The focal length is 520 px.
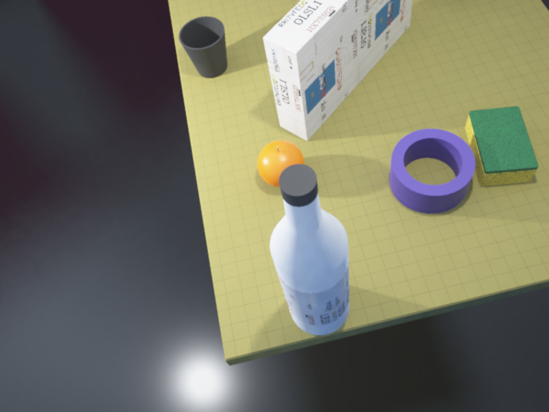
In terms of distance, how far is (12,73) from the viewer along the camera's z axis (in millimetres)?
2001

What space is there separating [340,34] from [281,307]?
0.37m

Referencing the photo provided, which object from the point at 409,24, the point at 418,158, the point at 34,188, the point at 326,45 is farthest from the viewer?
the point at 34,188

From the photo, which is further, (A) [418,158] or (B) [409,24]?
(B) [409,24]

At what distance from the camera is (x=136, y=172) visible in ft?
5.54

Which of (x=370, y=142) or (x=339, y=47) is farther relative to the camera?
(x=370, y=142)

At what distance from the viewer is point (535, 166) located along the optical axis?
68.5cm

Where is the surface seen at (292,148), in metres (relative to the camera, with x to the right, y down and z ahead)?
(0.025, -0.080, 0.729)

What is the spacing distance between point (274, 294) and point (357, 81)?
1.221ft

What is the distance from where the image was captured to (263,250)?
0.72m

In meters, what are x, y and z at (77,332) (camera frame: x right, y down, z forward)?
(-0.541, 0.347, 1.443)

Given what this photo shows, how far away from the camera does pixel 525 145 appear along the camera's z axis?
70.3 cm

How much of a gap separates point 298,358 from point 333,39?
87.3cm

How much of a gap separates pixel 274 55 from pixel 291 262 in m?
0.32

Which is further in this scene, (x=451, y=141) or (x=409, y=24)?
(x=409, y=24)

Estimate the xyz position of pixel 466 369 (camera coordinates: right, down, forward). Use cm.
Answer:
(46.4, 39.4, 126.2)

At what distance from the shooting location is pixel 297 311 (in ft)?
1.95

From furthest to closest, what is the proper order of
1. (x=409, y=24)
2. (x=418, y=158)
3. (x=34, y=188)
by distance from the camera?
(x=34, y=188) > (x=409, y=24) > (x=418, y=158)

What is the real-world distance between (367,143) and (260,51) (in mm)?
269

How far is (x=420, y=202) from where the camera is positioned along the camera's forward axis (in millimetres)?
696

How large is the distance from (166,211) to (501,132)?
1.10 metres

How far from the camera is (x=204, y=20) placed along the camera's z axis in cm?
86.1

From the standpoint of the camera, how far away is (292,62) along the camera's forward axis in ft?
2.18
